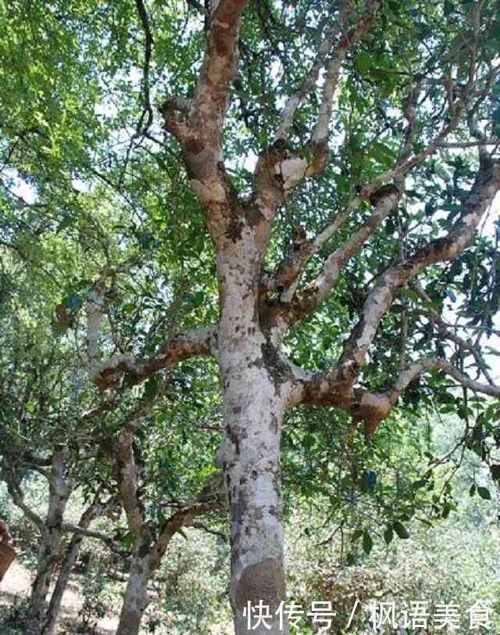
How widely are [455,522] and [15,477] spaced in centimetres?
939

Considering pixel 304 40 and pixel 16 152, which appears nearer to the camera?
pixel 304 40

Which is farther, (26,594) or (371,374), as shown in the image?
(26,594)

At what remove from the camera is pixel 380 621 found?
5.98 meters

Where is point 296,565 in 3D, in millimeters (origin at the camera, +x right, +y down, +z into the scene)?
(615, 3284, 8742)

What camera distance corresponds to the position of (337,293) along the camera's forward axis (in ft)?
14.6

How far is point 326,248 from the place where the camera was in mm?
4023

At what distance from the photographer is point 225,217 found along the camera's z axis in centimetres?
256

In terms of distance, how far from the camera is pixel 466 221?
117 inches

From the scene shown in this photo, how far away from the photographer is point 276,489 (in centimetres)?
211

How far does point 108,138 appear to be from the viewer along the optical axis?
618cm

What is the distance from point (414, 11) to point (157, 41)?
2362 mm

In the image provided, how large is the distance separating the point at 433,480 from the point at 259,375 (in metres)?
2.01

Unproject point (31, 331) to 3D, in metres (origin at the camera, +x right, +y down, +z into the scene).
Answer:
(-2.10, 0.14, 6.36)

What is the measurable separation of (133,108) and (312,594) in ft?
20.4

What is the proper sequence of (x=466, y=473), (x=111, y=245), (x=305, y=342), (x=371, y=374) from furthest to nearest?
(x=466, y=473) → (x=111, y=245) → (x=305, y=342) → (x=371, y=374)

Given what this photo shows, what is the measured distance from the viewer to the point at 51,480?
707cm

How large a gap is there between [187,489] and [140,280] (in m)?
2.76

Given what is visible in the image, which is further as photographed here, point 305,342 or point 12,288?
point 12,288

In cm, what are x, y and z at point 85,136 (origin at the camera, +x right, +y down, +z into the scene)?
(-151, -166, 607)

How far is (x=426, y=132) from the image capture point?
3967mm

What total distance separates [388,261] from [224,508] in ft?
9.36

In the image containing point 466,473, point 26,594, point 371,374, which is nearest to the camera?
point 371,374
